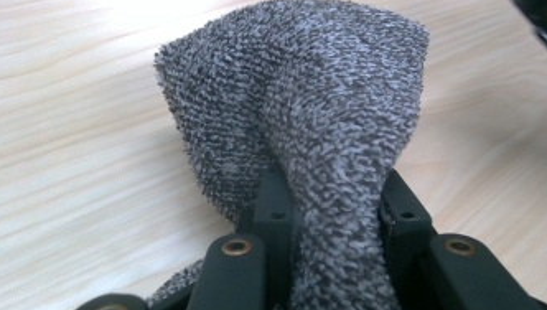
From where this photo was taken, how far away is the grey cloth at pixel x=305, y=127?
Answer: 8.3 cm
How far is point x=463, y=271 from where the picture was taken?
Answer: 6.0 cm
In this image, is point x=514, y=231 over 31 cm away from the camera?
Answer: no
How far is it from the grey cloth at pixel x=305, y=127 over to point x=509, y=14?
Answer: 25.1 cm
